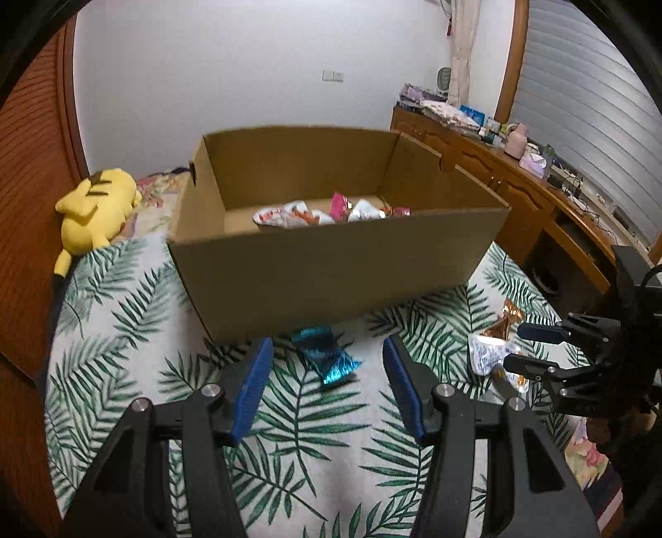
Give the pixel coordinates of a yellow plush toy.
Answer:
[97,211]

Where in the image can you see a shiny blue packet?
(327, 358)

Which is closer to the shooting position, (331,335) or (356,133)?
(331,335)

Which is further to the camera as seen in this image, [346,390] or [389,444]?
[346,390]

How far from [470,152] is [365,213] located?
1.43 m

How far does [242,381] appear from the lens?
0.08 m

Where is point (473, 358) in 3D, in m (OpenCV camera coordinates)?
(0.146, 0.084, 0.217)

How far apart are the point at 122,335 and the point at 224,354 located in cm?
12.0

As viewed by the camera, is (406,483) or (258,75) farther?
(258,75)

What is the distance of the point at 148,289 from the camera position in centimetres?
23.5

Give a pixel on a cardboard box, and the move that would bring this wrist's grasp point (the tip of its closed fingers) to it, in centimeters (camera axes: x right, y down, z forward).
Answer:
(331,265), offset (0.2, -4.1, 4.2)

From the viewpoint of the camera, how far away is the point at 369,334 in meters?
0.24

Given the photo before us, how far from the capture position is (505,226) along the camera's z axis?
1.17 meters

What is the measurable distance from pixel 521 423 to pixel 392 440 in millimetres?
143

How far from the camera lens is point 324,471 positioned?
14.5 centimetres

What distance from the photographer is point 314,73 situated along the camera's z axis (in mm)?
1414

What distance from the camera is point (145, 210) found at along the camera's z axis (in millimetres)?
748

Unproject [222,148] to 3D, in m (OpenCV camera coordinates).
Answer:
(-0.140, -0.166, 0.284)

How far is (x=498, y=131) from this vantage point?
1.27 meters

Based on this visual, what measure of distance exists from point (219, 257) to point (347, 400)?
0.480ft

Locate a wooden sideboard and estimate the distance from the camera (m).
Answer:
(517,195), 1.038 m
